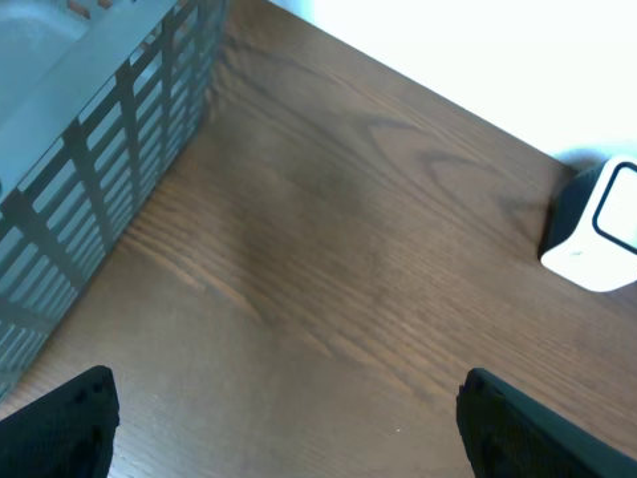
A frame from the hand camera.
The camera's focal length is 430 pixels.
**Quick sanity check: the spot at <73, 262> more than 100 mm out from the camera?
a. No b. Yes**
b

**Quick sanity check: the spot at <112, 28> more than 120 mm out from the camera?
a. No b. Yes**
b

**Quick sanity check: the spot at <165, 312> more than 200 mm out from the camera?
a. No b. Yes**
b

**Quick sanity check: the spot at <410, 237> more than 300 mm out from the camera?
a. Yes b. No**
a

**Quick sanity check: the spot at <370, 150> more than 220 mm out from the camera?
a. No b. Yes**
b

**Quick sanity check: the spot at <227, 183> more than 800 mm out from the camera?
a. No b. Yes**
a

